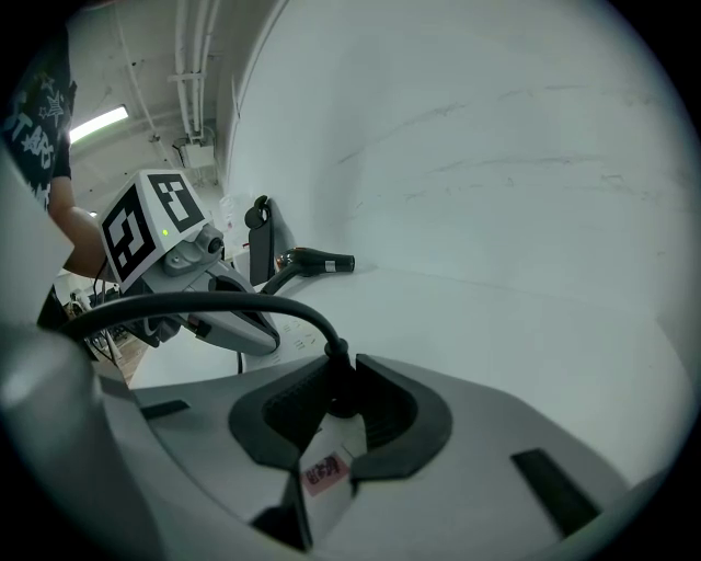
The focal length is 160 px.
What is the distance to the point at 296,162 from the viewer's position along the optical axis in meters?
0.569

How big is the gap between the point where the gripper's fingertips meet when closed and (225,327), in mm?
102

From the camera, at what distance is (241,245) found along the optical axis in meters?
1.267

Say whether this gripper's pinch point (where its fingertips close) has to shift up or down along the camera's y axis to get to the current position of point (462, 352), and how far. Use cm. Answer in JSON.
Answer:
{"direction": "down", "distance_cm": 2.4}

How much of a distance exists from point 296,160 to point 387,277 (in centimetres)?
58.7

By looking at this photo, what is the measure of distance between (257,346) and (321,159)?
0.542m

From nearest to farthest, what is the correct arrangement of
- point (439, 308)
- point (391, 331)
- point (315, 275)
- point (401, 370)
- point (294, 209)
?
point (401, 370)
point (391, 331)
point (439, 308)
point (315, 275)
point (294, 209)

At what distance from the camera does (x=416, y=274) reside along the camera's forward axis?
1.152ft

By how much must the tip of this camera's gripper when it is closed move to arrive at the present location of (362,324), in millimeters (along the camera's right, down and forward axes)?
(24, 13, 115)

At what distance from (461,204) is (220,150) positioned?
11.837 ft

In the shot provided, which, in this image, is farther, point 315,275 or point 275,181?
point 275,181

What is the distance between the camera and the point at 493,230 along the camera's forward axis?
0.216 m

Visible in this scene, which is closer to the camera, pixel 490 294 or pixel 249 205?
pixel 490 294

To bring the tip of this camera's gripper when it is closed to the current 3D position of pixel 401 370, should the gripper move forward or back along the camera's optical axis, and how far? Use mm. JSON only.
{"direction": "back", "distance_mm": 23}

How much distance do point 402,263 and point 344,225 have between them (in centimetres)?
22.0

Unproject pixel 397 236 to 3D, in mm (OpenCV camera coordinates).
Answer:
(110, -94, 369)

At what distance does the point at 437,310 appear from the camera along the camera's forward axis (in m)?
0.215

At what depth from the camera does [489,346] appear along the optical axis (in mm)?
134

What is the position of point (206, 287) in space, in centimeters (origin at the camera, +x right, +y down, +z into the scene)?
(-13.6, 1.1, 12.8)

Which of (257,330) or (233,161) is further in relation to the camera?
(233,161)

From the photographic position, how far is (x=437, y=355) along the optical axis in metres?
0.146

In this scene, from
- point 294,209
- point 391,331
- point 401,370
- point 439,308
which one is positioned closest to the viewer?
point 401,370

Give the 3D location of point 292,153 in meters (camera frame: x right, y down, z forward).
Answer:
(-0.230, -0.499, 0.565)

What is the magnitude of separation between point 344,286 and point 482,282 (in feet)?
0.906

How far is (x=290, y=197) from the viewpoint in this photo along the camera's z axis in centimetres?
70.5

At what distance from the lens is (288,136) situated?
0.545 meters

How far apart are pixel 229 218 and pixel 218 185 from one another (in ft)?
11.677
